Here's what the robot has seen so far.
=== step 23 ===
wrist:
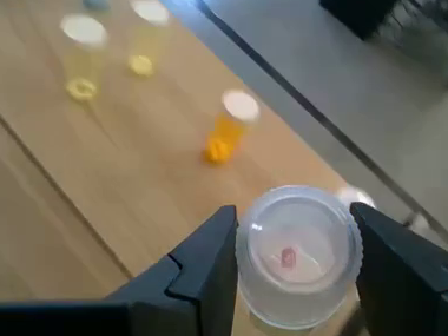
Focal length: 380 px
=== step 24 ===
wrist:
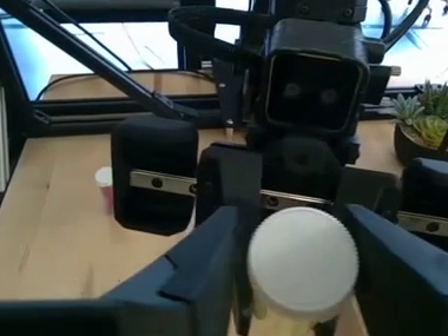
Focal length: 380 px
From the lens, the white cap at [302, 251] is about 0.09 m away.
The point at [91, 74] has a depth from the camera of 0.73 m.
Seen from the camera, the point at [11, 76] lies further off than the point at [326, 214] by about 0.45 m.
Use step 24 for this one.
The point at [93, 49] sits 0.54 m from the camera.
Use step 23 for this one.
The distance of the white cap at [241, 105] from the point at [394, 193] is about 1.79 m.
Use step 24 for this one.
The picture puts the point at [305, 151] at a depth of 0.19 m.
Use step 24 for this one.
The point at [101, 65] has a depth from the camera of 0.54 m.
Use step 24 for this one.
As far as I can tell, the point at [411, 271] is 0.07 m from the camera.
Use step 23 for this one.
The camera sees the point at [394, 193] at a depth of 1.84 m.
